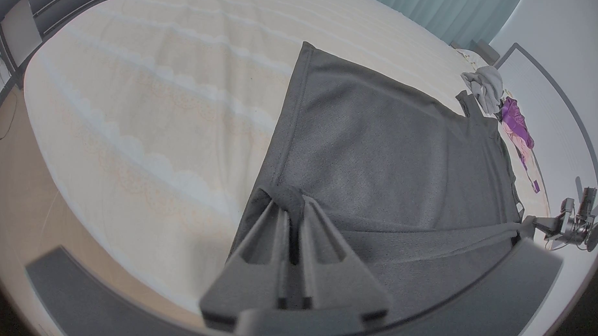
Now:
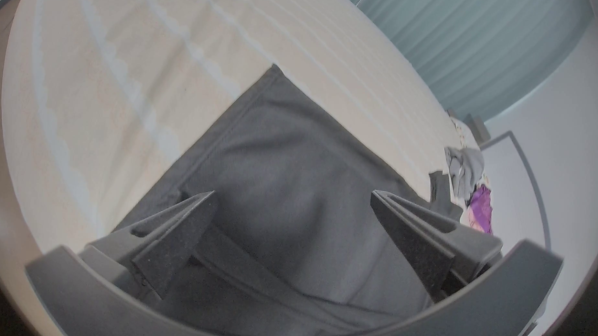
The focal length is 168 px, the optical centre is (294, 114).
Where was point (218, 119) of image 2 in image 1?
[289, 90]
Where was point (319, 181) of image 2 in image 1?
[379, 113]
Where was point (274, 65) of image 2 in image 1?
[305, 42]
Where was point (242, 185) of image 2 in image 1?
[331, 128]
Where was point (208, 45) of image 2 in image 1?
[247, 44]
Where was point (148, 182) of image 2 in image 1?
[261, 151]
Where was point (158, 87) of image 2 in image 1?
[229, 82]
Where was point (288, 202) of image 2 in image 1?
[367, 132]
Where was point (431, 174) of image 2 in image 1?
[458, 97]
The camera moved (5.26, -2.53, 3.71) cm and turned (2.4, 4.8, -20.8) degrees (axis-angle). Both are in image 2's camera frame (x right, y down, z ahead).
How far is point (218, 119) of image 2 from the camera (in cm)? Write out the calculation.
Match in image 1: (289, 90)
Lens distortion: small
With the camera's turn undone = (289, 90) rotated by (-2.4, -4.8, 20.8) degrees = (283, 94)
Parallax in x = 283 - 218 = 65 px
Pixels from centre = 283 - 294 = -11 px
Depth = (focal length · move right - pixels from centre · move ahead) / parallax = (168 · 5.26 - (-11) · 3.71) / 65 = (883.68 - (-40.81)) / 65 = 924.49 / 65 = 14.2 cm
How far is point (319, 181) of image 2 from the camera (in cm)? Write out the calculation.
Match in image 1: (379, 113)
Lens distortion: too large to triangulate
Depth ≈ 15.3 cm
